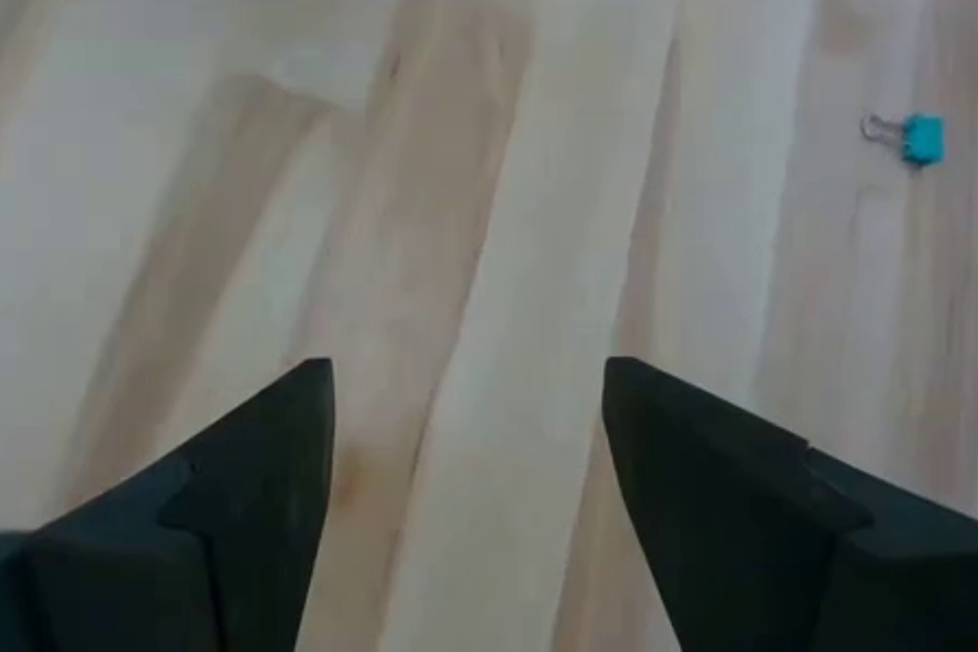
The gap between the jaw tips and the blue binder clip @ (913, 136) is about 21.1 cm.
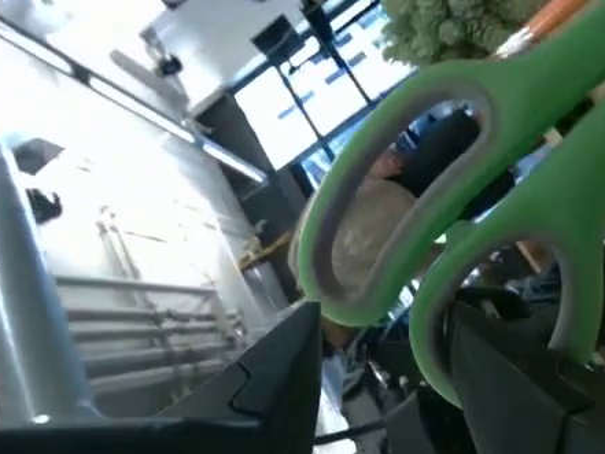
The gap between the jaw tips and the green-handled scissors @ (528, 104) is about 5.8 cm.
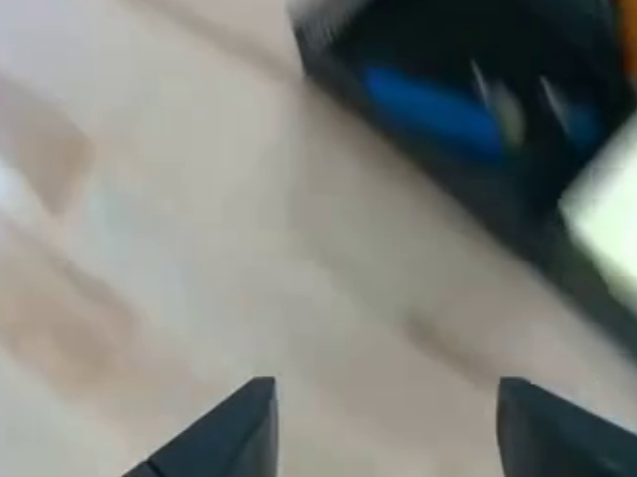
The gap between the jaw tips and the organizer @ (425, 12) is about 17.1 cm.
